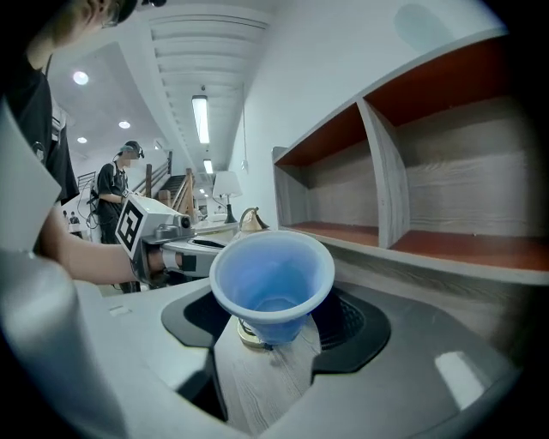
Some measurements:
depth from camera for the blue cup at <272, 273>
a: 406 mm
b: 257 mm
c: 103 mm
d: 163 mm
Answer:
c: 103 mm
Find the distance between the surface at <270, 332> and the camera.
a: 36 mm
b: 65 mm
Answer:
b: 65 mm
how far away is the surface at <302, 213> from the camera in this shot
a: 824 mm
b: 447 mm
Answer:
b: 447 mm
